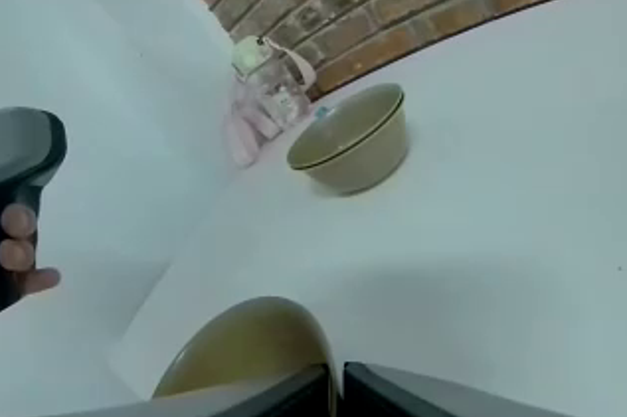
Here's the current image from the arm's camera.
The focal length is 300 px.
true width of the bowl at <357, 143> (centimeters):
9
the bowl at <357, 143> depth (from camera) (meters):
0.21
